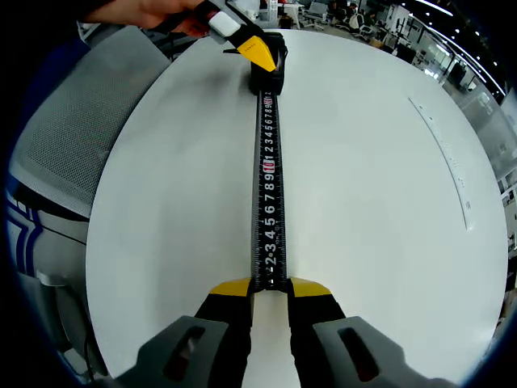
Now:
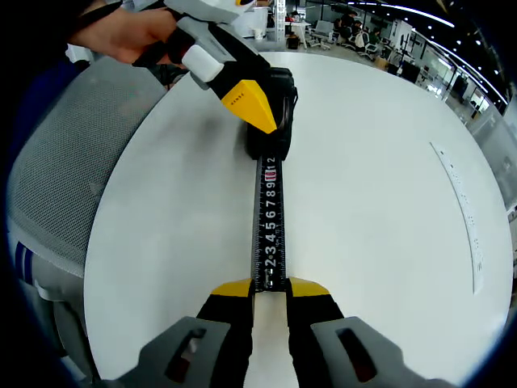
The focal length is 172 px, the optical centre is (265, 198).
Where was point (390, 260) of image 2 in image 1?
[376, 172]
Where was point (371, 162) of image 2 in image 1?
[353, 105]
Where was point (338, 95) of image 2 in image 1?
[326, 61]
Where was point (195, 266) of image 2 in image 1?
[207, 171]
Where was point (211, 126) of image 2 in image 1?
[218, 80]
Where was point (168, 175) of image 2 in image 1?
[182, 114]
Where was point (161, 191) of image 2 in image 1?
[176, 125]
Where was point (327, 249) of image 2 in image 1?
[319, 155]
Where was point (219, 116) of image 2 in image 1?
[224, 74]
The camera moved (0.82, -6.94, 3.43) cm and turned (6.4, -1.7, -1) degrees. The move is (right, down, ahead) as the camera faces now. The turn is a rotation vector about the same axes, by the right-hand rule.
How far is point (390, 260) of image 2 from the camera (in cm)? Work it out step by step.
In image 1: (376, 172)
Lens distortion: too large to triangulate
Estimated depth: about 12.7 cm
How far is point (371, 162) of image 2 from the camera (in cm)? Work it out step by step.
In image 1: (353, 105)
Lens distortion: too large to triangulate
Estimated depth: about 18.1 cm
